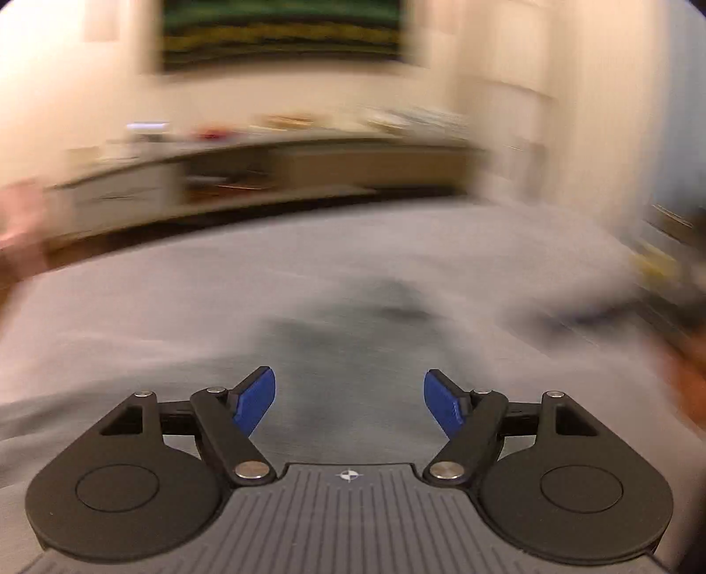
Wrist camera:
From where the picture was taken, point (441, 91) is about 1.9 m away.
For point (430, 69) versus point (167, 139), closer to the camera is point (167, 139).
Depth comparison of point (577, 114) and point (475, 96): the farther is point (475, 96).
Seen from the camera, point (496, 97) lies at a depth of 1.6 m.
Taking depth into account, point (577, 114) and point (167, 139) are 2.2 m apart.
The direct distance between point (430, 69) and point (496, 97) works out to 0.5 m.
